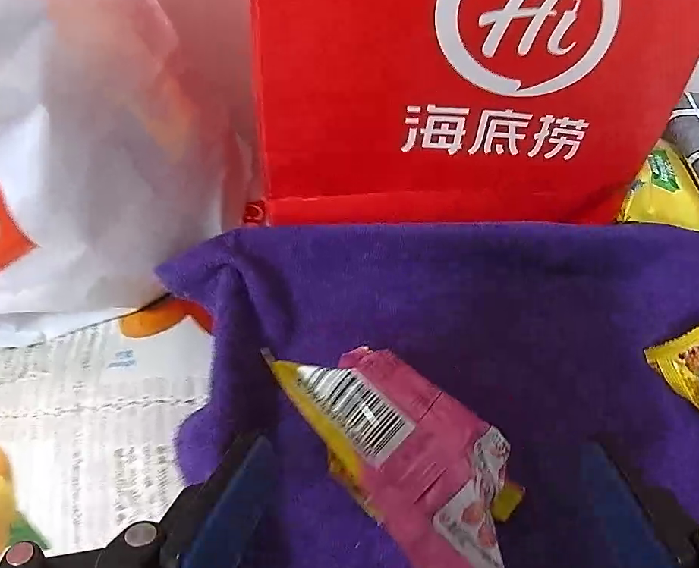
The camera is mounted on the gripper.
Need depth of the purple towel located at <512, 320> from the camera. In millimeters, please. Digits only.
240
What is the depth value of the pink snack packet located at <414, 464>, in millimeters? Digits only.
126
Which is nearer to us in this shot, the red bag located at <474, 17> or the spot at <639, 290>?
red bag located at <474, 17>
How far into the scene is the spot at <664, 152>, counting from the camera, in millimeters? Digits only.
286
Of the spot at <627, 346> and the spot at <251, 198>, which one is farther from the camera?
spot at <251, 198>
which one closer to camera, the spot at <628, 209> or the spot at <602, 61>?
spot at <602, 61>
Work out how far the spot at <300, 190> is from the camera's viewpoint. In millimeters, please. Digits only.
227
